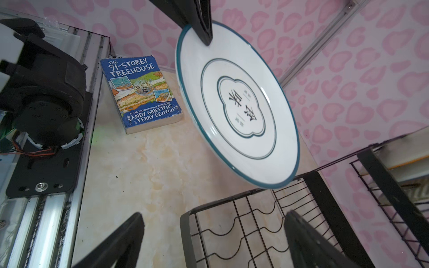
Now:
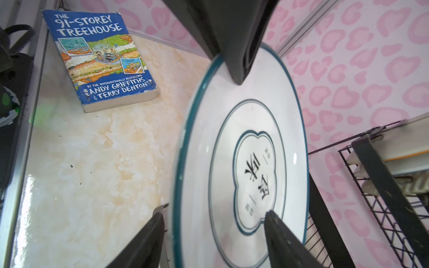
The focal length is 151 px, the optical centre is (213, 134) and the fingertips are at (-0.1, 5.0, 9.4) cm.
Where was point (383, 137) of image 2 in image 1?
[384, 148]
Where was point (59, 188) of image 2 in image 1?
[108, 195]
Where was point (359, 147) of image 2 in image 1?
[363, 157]
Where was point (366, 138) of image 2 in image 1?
[369, 149]
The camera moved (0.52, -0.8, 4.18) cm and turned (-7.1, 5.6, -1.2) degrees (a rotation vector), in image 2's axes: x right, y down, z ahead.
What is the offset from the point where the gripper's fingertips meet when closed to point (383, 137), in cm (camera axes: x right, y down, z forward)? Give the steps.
In image 1: (384, 148)
Lens distortion: small
Corrected for the turn = (384, 148) rotated by (7.1, -5.6, 1.2) degrees = (353, 132)
Parallax in x = 353 - 383 = -30 px
Pixels from centre = 353 - 213 = 140 px
Depth = (focal length · move right - pixels from centre · move ahead) / parallax = (151 · 0.52 - 140 · 4.18) / (-30) = (78.52 - 585.2) / (-30) = -506.68 / (-30) = 16.9 cm
Right of the camera = (x - centre x) · depth / focal length = (383 - 213) · 16.9 / 151 = 19.0 cm
Down from the camera = (y - centre y) · depth / focal length = (137 - 134) · 16.9 / 151 = 0.3 cm
From the fingertips = (right, down, depth) - fingertips = (19.0, 0.3, 16.9) - (-0.1, 5.0, 9.4) = (19.1, -4.7, 7.5) cm
If I closed now, would that point be between the fingertips? no
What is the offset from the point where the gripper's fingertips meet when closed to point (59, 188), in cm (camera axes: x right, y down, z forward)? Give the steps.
In image 1: (108, 195)
Lens distortion: small
Corrected for the turn = (108, 195) rotated by (7.1, -5.6, 1.2) degrees = (88, 175)
Parallax in x = 88 - 59 = 29 px
Pixels from centre = 88 - 213 = -125 px
Depth = (focal length · move right - pixels from centre · move ahead) / parallax = (151 · 0.52 - (-125) · 4.18) / 29 = (78.52 - (-522.5)) / 29 = 601.02 / 29 = 20.7 cm
Right of the camera ≈ -21.2 cm
Down from the camera ≈ 7.0 cm
From the fingertips = (right, down, depth) - fingertips = (-21.2, 7.0, 20.7) - (-0.1, 5.0, 9.4) = (-21.1, 2.0, 11.3) cm
If I closed now, would that point be between the fingertips? no
